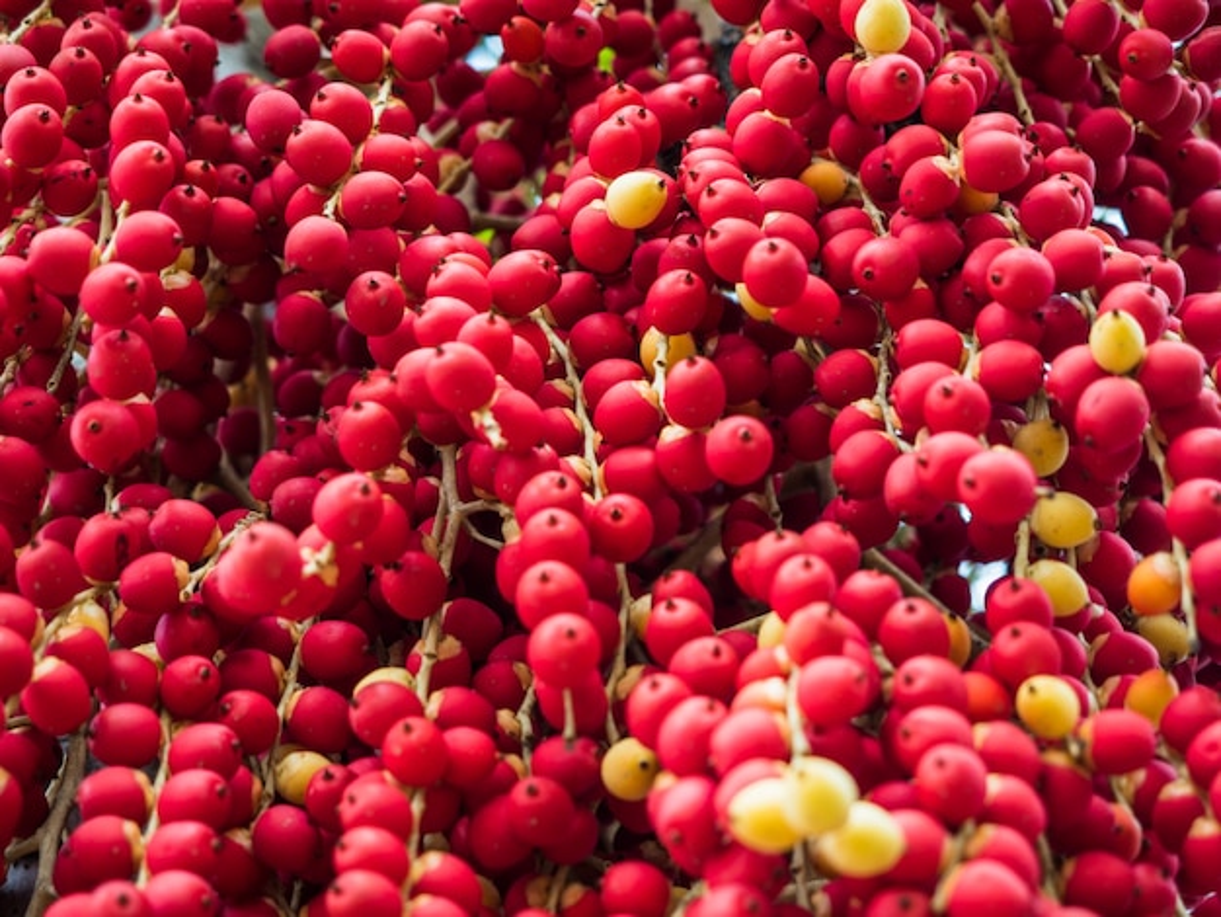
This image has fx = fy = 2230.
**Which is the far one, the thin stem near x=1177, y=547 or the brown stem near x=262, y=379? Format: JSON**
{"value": "brown stem"}

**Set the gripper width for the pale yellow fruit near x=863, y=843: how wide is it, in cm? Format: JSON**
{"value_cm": 1.1}

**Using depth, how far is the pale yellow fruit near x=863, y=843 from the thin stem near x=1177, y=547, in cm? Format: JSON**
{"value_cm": 9.1}

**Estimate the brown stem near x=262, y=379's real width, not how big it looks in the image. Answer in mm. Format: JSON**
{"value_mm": 4}

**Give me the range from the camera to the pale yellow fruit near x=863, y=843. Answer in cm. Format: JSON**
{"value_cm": 35.6}

